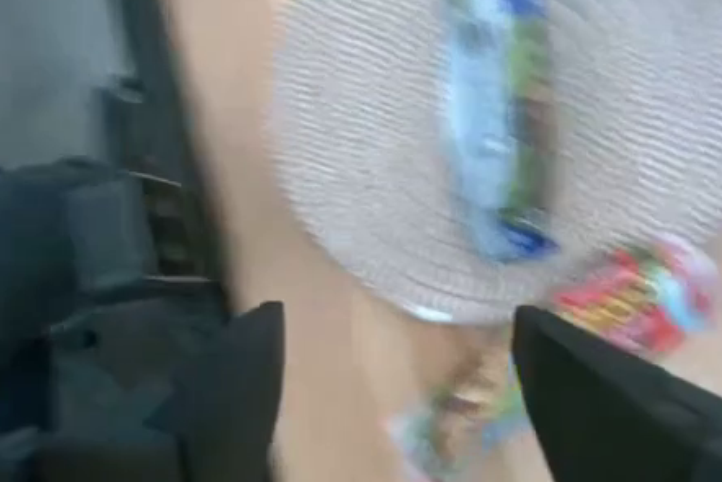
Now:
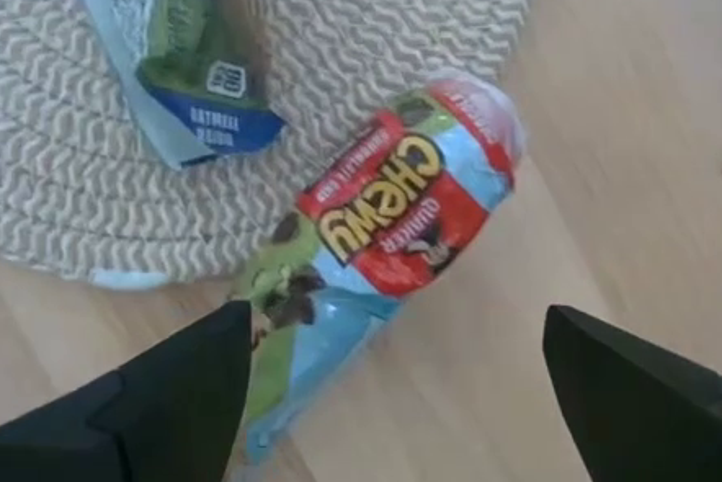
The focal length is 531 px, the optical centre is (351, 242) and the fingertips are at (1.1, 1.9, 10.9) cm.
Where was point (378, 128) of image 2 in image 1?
[619, 265]
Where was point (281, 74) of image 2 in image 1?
[561, 216]
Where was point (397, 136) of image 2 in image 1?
[632, 274]
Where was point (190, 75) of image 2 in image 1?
[516, 214]
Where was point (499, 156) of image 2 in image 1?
[702, 301]
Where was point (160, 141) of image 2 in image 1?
[481, 241]
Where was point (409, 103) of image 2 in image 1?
[643, 253]
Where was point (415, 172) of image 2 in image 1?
[639, 298]
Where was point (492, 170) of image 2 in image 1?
[696, 309]
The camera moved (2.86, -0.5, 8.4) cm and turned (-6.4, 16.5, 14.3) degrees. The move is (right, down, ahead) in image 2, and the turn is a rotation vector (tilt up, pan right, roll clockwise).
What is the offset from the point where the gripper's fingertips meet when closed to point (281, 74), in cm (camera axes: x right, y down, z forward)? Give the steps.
In image 1: (561, 216)
Lens distortion: small
Without the rotation = (561, 216) rotated by (6.4, -16.5, -14.3) degrees = (382, 129)
Parallax in x = 382 - 281 = 101 px
Pixels from centre = 382 - 351 = 31 px
Depth = (focal length * move right - pixels from centre * move ahead) / parallax = (531 * 2.86 - 31 * 8.4) / 101 = (1518.66 - 260.4) / 101 = 1258.26 / 101 = 12.5 cm
Right of the camera = (x - centre x) * depth / focal length = (281 - 351) * 12.5 / 531 = -1.6 cm
Down from the camera = (y - centre y) * depth / focal length = (74 - 242) * 12.5 / 531 = -4.0 cm
Offset = (right, down, depth) - fingertips = (-1.6, -4.0, 12.5) - (1.1, 1.9, 10.9) = (-2.7, -5.9, 1.6) cm
Is that point where the fingertips would close? no
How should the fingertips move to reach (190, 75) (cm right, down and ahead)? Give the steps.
In image 1: (516, 214)
Lens distortion: small
Without the rotation = (516, 214) rotated by (6.4, -16.5, -14.3) degrees = (342, 136)
Parallax in x = 342 - 190 = 152 px
Pixels from centre = 342 - 351 = -9 px
Depth = (focal length * move right - pixels from centre * move ahead) / parallax = (531 * 2.86 - (-9) * 8.4) / 152 = (1518.66 - (-75.6)) / 152 = 1594.26 / 152 = 10.5 cm
Right of the camera = (x - centre x) * depth / focal length = (190 - 351) * 10.5 / 531 = -3.2 cm
Down from the camera = (y - centre y) * depth / focal length = (75 - 242) * 10.5 / 531 = -3.3 cm
Offset = (right, down, depth) - fingertips = (-3.2, -3.3, 10.5) - (1.1, 1.9, 10.9) = (-4.3, -5.2, -0.4) cm
Is that point where the fingertips would close? no
